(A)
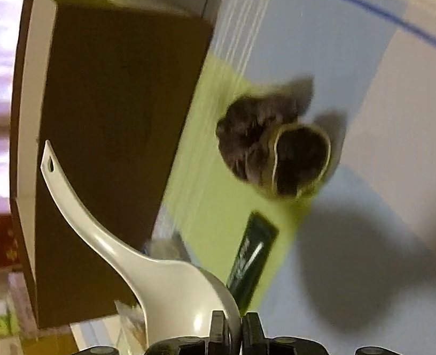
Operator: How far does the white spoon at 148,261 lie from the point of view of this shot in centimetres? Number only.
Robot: 16.1
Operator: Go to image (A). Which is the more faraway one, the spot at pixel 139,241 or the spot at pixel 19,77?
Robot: spot at pixel 19,77
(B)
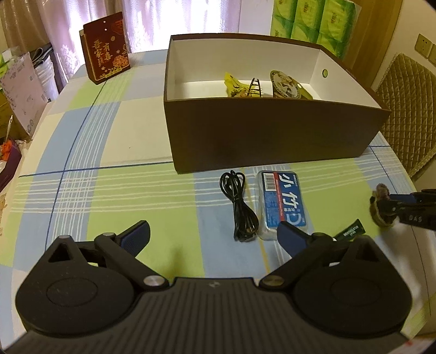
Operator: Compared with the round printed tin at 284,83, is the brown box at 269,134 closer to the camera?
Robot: yes
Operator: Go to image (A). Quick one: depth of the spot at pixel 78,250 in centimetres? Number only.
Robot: 35.1
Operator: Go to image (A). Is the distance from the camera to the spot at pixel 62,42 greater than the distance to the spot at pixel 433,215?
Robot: yes
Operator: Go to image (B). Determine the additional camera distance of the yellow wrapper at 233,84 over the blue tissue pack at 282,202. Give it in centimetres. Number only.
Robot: 15.5
